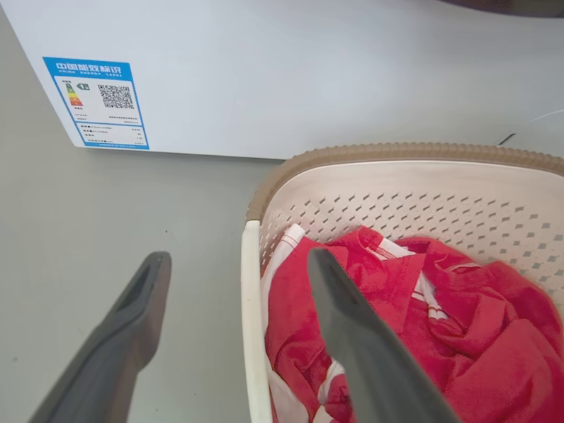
> Please tell me the depth of the white washing machine @ [289, 49] as seen from the camera. Answer in cm.
~30.6 cm.
> How far is the point at [475, 371] from where the picture was taken? Answer in cm.
~28.3 cm.
> Tell me the depth offset from the point at [540, 13] to the blue energy label @ [96, 103]. Answer in cm.
~7.4 cm.
> Could you estimate how far the point at [491, 267] is from the camera? Answer in cm.
~34.8 cm.
